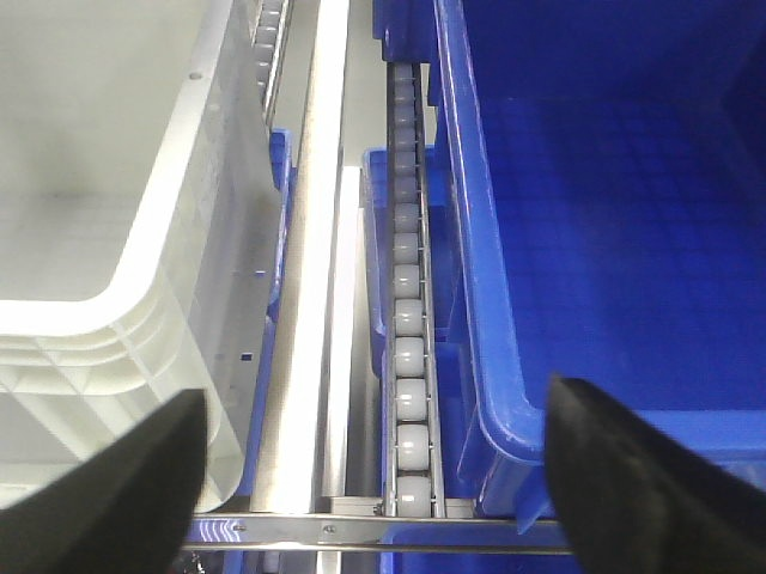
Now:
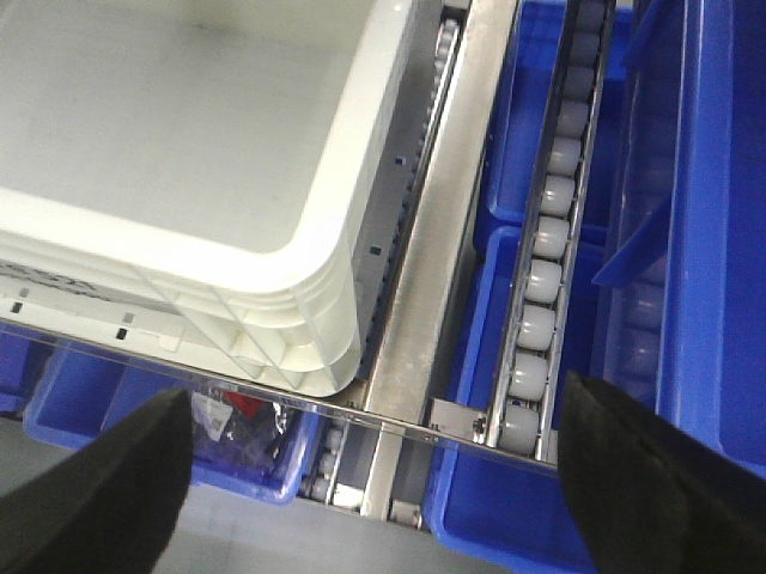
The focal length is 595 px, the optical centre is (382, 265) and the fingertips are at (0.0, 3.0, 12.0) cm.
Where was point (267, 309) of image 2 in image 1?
[98, 363]
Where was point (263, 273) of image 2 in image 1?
[84, 318]
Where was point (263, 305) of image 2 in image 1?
[92, 358]
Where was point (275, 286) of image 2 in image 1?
[96, 327]
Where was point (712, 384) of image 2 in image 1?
[513, 366]
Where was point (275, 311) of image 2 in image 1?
[108, 366]
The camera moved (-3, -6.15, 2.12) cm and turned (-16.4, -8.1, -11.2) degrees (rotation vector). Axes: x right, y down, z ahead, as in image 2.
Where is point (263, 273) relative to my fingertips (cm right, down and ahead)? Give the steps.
In image 1: (84, 318)
Lens distortion: small
With the camera's turn undone = (84, 318) rotated by (16.4, 8.1, 11.2) degrees = (188, 99)
Shift in y = 99 - 273 = -174 px
Pixels from centre = 99 - 265 = -166 px
Depth = (focal length × move down - pixels from centre × move ahead) / shift = (595 × (-6.15) - (-166) × 2.12) / (-174) = (-3659.25 - (-351.92)) / (-174) = -3307.33 / (-174) = 19.0 cm
Right of the camera = (x - centre x) × depth / focal length = (263 - 382) × 19.0 / 595 = -3.8 cm
Down from the camera = (y - centre y) × depth / focal length = (273 - 265) × 19.0 / 595 = 0.3 cm
Offset = (right, down, depth) - fingertips = (-3.8, 0.3, 19.0) - (0.0, 3.0, 12.0) = (-3.8, -2.7, 7.0) cm
Between the fingers? no
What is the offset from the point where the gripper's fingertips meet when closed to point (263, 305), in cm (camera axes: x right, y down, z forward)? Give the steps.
In image 1: (92, 358)
Lens distortion: small
With the camera's turn undone = (92, 358) rotated by (16.4, 8.1, 11.2) degrees = (192, 139)
Shift in y = 139 - 305 = -166 px
Pixels from centre = 139 - 265 = -126 px
Depth = (focal length × move down - pixels from centre × move ahead) / shift = (595 × (-6.15) - (-126) × 2.12) / (-166) = (-3659.25 - (-267.12)) / (-166) = -3392.13 / (-166) = 20.4 cm
Right of the camera = (x - centre x) × depth / focal length = (263 - 382) × 20.4 / 595 = -4.1 cm
Down from the camera = (y - centre y) × depth / focal length = (305 - 265) × 20.4 / 595 = 1.4 cm
Offset = (right, down, depth) - fingertips = (-4.1, 1.4, 20.4) - (0.0, 3.0, 12.0) = (-4.1, -1.6, 8.4) cm
Between the fingers? no
